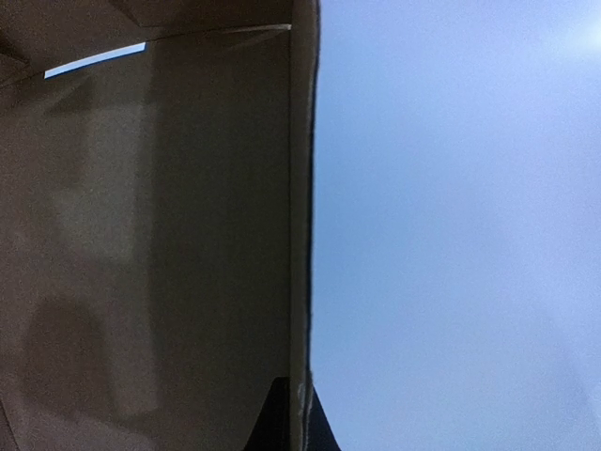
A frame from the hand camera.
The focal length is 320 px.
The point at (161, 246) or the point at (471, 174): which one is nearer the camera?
the point at (161, 246)
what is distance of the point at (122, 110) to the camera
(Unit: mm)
125 mm
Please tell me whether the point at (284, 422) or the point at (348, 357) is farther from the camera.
the point at (348, 357)
